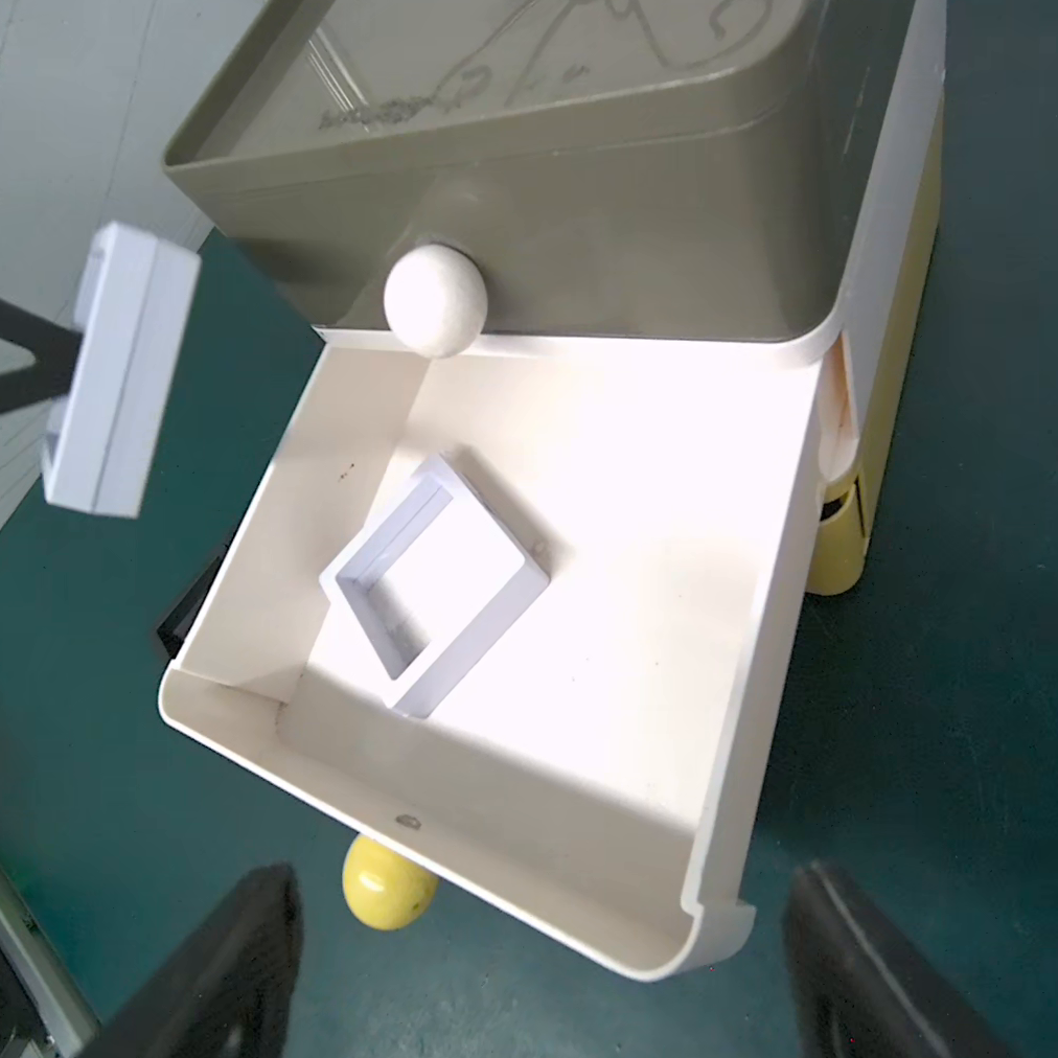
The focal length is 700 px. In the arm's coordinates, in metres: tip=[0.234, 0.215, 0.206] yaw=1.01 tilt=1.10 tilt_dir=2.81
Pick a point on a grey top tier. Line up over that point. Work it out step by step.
Grey top tier: pixel (585, 220)
Where the gripper would land: (667, 966)
Gap right in the image: about 0.013 m (as if seen from straight overhead; perspective puts the point's pixel left of the landing spot)
Gap up in the image: about 0.137 m
Image right, in the arm's axes = (cos(yaw), sin(yaw)) = (cos(1.01), sin(1.01)) = (0.532, 0.847)
Image up, in the arm's axes = (-sin(yaw), cos(yaw)) = (-0.847, 0.532)
Move = gap right * image right + gap up * image up = 0.013 * (0.532, 0.847) + 0.137 * (-0.847, 0.532) = (-0.109, 0.084) m
Target = tip + move = (0.234, 0.215) + (-0.109, 0.084) = (0.125, 0.299) m
Distance to move = sqrt((-0.109)^2 + 0.084^2) = 0.138 m
Lined up already (within 0.02 m)? 0.138 >= 0.02, so no
